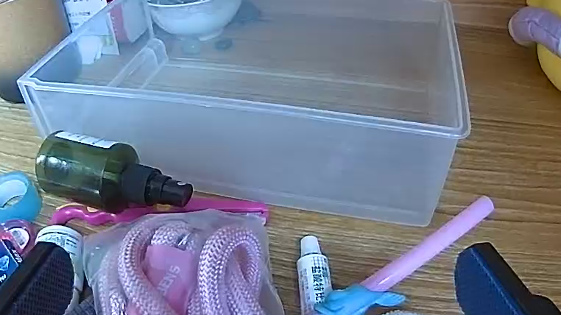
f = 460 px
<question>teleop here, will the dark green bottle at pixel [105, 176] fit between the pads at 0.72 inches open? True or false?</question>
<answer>false</answer>
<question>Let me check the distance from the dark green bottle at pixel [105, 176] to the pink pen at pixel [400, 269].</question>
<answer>6.2 inches</answer>
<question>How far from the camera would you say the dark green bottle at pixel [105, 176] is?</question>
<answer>9.2 inches</answer>
